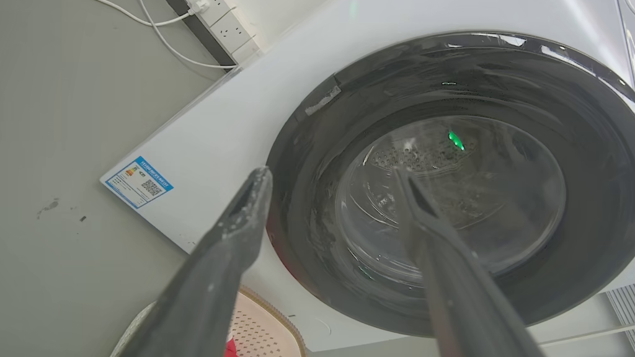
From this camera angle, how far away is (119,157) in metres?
0.618

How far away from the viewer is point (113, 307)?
0.510 m

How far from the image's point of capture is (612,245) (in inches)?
13.94

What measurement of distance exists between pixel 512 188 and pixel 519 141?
0.084 m

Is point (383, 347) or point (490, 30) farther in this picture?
point (383, 347)

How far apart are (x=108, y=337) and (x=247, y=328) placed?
0.220 meters

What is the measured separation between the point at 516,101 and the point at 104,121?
71.4cm

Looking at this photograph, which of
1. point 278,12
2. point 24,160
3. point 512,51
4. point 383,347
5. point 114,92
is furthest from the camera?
point 383,347

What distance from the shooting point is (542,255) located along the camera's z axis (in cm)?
41.3

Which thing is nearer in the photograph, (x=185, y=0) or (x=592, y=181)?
(x=592, y=181)

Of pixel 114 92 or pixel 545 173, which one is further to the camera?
pixel 114 92

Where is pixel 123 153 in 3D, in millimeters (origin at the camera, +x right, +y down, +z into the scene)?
(-389, -51, 626)

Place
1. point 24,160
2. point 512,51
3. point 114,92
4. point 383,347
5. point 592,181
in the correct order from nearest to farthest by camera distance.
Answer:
point 512,51 < point 592,181 < point 24,160 < point 114,92 < point 383,347

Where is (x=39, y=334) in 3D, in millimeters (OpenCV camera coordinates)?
(-375, 211, 428)

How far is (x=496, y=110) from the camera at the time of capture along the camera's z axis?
30.9 cm

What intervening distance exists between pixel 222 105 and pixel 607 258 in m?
0.536

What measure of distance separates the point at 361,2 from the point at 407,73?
0.085 m

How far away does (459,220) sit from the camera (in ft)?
1.559

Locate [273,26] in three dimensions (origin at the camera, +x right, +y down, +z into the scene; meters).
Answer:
(-0.135, -0.462, 0.902)

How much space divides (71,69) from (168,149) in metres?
0.356

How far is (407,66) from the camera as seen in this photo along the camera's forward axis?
0.950ft

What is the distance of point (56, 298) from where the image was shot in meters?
0.457

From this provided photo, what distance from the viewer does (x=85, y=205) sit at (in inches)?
21.06
